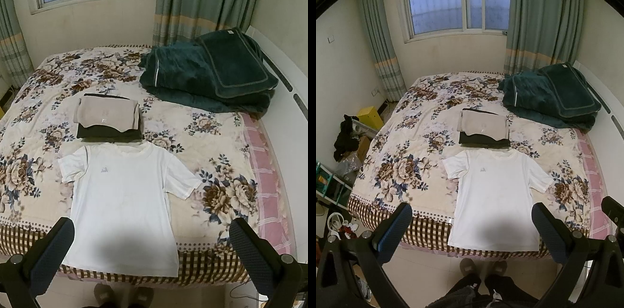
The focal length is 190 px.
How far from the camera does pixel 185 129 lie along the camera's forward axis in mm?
1032

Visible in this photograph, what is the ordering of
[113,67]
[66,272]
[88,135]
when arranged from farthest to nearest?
1. [113,67]
2. [88,135]
3. [66,272]

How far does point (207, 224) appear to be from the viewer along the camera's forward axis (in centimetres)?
75.4

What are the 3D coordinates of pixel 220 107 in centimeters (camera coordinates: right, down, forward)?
(42.9, -30.6, 111.0)

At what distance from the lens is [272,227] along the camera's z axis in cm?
75.6

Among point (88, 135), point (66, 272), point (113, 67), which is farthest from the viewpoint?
point (113, 67)

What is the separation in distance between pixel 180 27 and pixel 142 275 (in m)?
2.000

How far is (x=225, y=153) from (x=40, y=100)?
128.5 centimetres

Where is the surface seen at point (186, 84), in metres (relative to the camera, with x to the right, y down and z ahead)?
(0.200, -0.435, 1.080)

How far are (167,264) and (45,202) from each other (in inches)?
24.38

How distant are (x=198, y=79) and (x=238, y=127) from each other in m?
0.389

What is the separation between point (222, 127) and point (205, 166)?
310 millimetres

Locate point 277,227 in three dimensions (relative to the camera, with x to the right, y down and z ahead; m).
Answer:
(0.660, 0.375, 0.759)

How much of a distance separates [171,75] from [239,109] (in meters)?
0.511

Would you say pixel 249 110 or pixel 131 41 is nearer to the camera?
pixel 249 110

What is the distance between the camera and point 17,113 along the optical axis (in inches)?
41.63

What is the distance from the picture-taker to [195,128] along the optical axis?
1.039m

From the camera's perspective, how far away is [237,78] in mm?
988

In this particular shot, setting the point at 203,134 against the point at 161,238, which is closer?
the point at 161,238

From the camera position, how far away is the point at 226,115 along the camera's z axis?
3.659 ft

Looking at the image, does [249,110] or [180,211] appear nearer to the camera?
[180,211]

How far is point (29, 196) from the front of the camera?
74.6 cm

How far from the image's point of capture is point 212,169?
35.75 inches
